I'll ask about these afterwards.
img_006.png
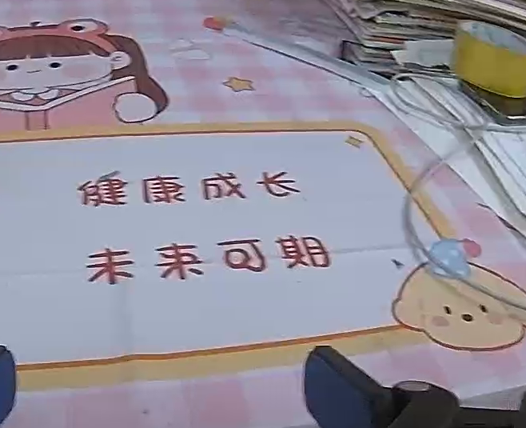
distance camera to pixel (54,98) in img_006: 0.431 m
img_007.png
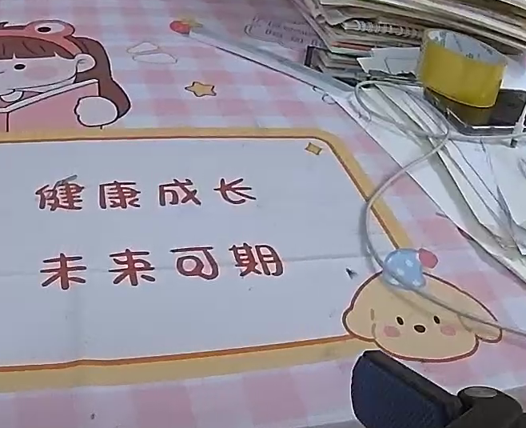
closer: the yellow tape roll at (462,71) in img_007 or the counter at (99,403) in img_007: The counter
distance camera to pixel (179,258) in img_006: 0.321 m
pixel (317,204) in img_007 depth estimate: 0.398 m
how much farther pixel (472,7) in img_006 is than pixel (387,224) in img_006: 0.182 m
